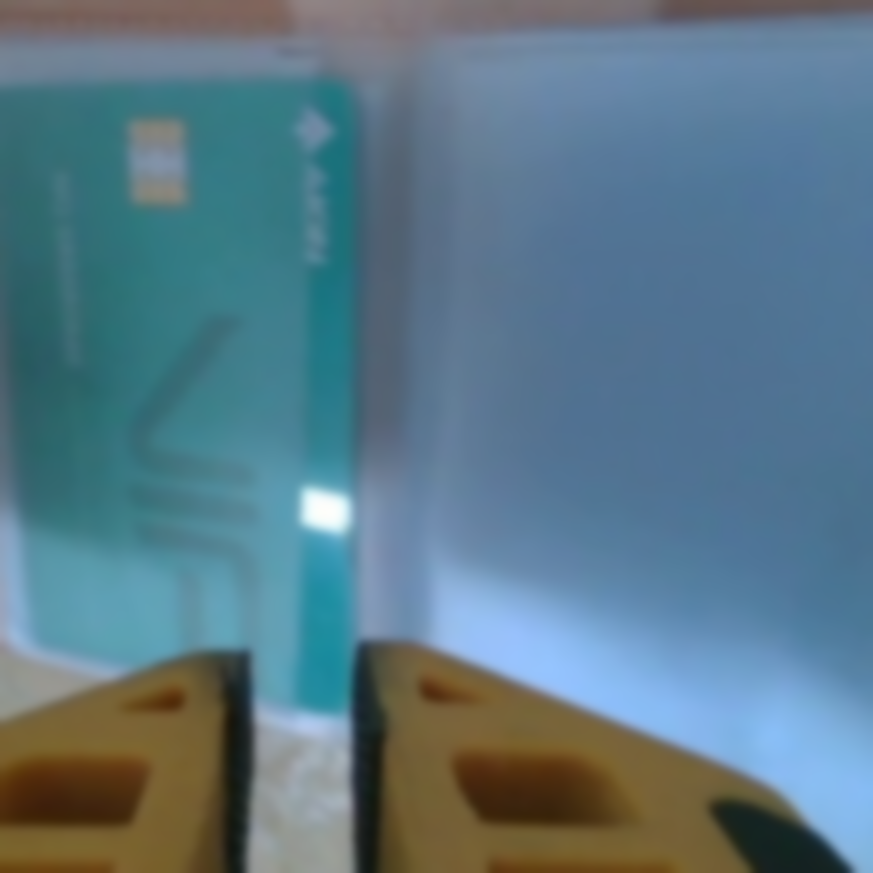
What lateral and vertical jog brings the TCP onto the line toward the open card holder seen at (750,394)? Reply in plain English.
Just 5.0cm to the right and 1.7cm up.
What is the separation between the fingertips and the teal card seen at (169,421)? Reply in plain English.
roughly 5.1cm
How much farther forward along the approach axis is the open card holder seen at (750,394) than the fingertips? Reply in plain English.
2.8cm ahead.
